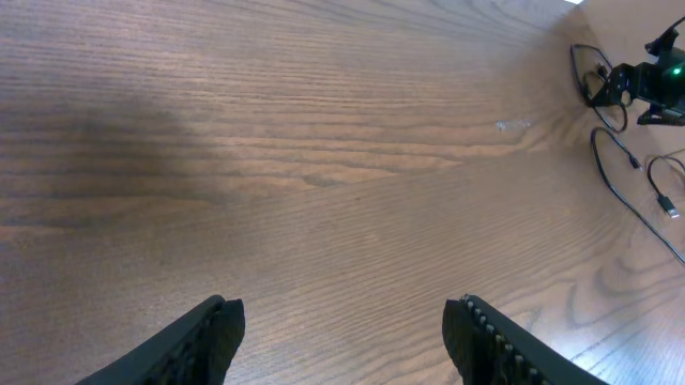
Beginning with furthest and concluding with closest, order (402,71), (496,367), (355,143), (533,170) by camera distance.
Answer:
(533,170), (402,71), (355,143), (496,367)

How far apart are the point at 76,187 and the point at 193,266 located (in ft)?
0.289

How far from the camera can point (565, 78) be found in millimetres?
642

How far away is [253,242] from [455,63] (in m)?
0.380

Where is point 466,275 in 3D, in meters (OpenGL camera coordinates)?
(0.122, -0.083, -0.350)

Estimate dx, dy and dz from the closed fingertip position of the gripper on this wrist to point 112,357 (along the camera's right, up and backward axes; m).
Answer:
(-0.133, -0.061, -0.103)

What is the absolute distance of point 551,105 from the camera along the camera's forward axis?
1.886ft

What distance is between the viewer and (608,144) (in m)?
0.627

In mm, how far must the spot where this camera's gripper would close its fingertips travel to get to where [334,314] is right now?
186

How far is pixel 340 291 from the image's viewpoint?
0.919 ft

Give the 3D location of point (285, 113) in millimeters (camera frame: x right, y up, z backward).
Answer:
(-54, 72, -315)

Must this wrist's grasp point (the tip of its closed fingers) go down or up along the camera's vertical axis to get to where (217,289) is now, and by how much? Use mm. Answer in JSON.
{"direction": "down", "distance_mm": 32}

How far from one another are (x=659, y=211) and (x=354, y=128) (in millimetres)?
641

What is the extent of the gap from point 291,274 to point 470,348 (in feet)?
0.641

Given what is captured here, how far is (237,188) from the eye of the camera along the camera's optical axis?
0.269m

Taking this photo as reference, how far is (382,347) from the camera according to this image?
0.280 metres

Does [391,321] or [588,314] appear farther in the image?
[588,314]

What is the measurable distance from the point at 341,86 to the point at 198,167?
0.173 meters

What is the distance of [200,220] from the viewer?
0.248 m

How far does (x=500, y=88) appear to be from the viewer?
514 mm

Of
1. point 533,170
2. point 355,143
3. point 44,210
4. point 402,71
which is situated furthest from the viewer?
point 533,170

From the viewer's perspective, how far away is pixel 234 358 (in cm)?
22.8

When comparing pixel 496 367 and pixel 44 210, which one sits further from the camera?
pixel 44 210

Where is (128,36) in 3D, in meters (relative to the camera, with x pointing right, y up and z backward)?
(-0.170, 0.123, -0.271)

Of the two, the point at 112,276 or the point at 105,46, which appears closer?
the point at 112,276

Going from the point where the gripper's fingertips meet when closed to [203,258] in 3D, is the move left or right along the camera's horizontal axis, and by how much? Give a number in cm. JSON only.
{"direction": "left", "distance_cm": 9.7}

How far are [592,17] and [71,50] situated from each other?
101.5cm
